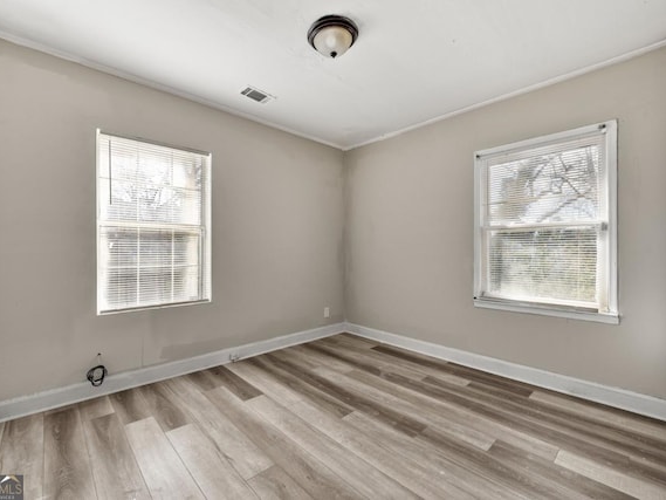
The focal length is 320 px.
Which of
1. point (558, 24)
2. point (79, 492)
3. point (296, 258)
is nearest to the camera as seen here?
point (79, 492)

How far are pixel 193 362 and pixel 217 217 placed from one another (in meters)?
1.40

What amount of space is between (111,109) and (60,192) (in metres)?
0.78

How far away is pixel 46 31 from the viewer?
2.05m

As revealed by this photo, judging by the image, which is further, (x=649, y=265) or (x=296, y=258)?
(x=296, y=258)

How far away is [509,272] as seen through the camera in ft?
9.84

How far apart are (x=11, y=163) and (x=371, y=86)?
9.04ft

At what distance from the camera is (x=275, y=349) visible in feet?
11.9

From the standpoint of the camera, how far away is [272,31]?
209cm

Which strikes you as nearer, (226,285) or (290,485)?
(290,485)

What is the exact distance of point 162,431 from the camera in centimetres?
202

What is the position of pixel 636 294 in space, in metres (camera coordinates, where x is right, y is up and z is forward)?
(2.17, -0.32, 2.36)

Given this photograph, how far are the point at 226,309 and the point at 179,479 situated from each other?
174 cm

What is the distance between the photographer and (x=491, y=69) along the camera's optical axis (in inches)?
101

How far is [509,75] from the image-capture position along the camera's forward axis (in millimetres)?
2648

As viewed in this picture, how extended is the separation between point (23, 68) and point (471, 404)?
13.2 feet

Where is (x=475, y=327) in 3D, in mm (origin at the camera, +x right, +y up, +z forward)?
(1394, -757, 3173)

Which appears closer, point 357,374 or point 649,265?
point 649,265

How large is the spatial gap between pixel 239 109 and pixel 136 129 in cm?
102

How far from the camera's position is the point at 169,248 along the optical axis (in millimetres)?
2862

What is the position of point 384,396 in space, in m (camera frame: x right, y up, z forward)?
(0.41, -1.17, 2.56)

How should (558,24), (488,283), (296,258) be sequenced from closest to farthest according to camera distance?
(558,24) < (488,283) < (296,258)

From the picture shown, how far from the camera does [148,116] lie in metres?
2.70
